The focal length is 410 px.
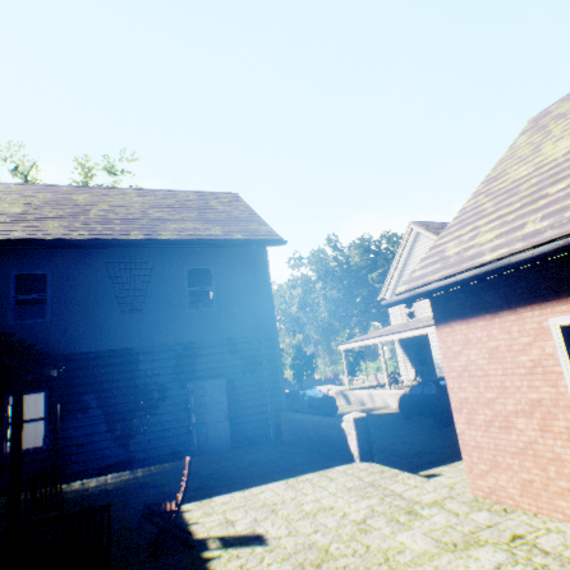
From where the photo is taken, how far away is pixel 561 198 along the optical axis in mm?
5326

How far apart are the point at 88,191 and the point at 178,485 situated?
1356cm

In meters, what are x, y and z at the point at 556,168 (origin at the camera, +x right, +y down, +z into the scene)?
(4.34, -1.88, 6.33)

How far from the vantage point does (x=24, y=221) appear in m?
13.7

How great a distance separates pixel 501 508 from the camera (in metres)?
5.82

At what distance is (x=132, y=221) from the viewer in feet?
49.5

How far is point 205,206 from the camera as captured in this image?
18.2 m

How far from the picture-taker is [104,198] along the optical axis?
56.7ft

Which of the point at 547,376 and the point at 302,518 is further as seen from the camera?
the point at 302,518

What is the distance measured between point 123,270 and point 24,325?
310 cm

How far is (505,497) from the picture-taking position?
5.93 m

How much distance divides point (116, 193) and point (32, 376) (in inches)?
361

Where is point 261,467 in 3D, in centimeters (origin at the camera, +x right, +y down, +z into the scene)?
(-57, 444, 1037)

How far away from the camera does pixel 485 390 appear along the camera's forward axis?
613cm

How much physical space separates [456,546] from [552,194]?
4723 millimetres

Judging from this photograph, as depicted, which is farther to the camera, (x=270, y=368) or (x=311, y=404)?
(x=311, y=404)

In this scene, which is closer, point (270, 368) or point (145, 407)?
point (145, 407)

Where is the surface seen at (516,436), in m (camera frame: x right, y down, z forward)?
(3.18, 2.06, 5.68)

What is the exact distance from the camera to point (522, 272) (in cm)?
541

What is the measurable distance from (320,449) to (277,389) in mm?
3326

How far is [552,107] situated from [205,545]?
1164cm

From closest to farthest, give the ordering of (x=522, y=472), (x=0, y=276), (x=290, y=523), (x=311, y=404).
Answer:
(x=522, y=472), (x=290, y=523), (x=0, y=276), (x=311, y=404)

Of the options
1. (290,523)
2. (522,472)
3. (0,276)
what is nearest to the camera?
(522,472)
